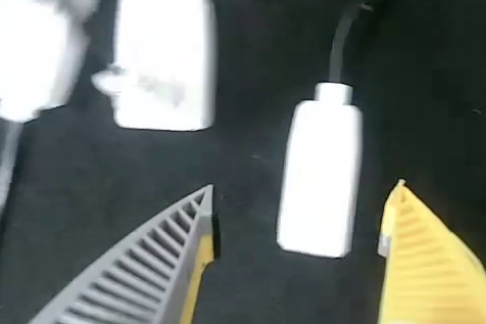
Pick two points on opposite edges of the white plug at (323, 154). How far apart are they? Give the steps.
Actual span ≈ 5.5 cm
Opposite edges: (312, 254), (332, 83)
Apparent span = sqrt((332 - 312)^2 + (254 - 83)^2) = 172 px
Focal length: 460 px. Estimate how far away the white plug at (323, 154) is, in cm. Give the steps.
Distance from the camera = focal length * actual span / apparent span = 460 * 5.5 / 172 = 14.7 cm
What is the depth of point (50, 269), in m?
0.186
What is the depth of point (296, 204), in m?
0.146
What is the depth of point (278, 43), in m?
0.175
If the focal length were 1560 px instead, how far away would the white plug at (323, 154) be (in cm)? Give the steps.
Distance from the camera = focal length * actual span / apparent span = 1560 * 5.5 / 172 = 49.9 cm
